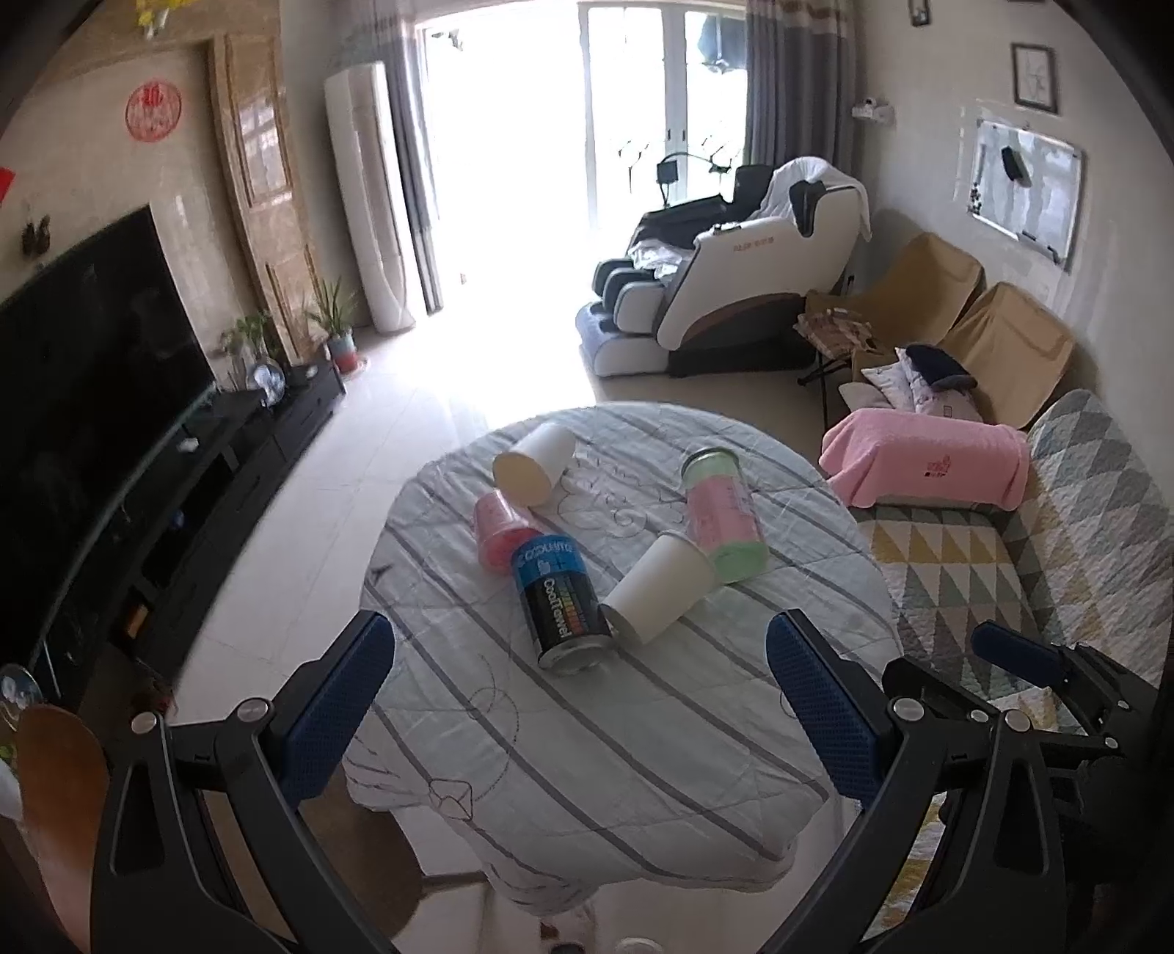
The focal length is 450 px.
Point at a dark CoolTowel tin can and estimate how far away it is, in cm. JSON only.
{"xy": [569, 627], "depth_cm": 33.4}
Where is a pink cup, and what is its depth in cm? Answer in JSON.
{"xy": [503, 525], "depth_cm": 41.5}
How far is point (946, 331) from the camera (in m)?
1.21
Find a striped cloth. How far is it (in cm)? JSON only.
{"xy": [666, 763], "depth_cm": 30.0}
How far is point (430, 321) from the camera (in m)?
2.61
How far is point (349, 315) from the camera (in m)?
2.42
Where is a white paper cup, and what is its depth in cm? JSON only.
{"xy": [674, 574], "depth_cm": 36.7}
